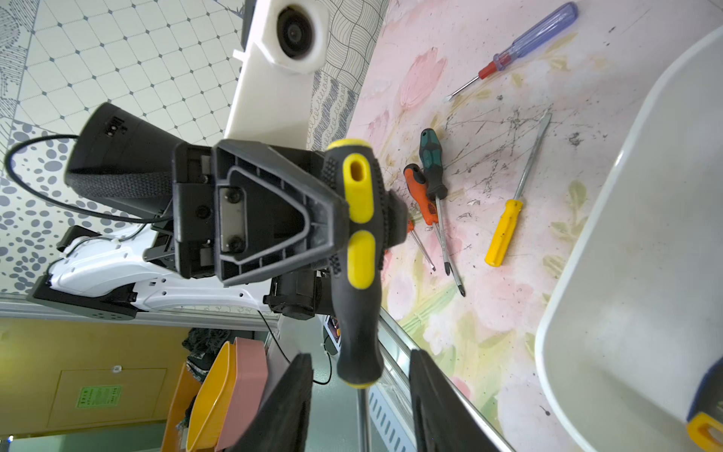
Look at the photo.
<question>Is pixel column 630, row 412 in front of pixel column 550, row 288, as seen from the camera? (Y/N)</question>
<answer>Y</answer>
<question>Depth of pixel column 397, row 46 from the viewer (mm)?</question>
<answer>~571 millimeters</answer>
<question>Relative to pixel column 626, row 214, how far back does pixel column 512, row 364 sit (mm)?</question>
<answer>~70 millimeters</answer>
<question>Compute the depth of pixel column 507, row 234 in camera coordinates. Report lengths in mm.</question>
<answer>~264 millimeters</answer>
